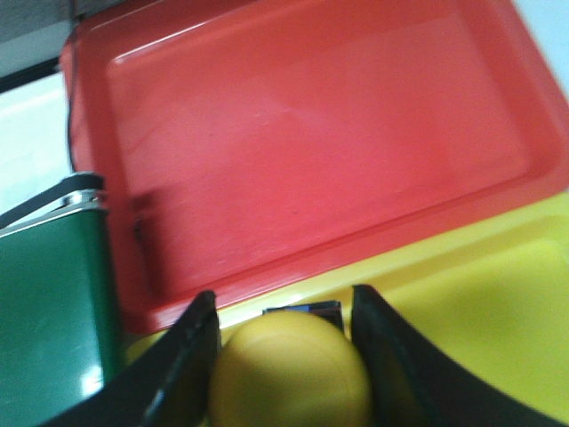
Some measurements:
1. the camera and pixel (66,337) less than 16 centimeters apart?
no
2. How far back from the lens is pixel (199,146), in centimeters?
Pixel (199,146) sits about 35.1 centimeters away.
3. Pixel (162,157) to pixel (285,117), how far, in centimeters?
Roughly 10.5 centimeters in a straight line.
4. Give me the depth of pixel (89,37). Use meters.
I'd estimate 0.360 meters.
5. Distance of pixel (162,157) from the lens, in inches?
Roughly 13.9 inches from the viewpoint.
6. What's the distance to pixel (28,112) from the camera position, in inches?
Roughly 15.3 inches.
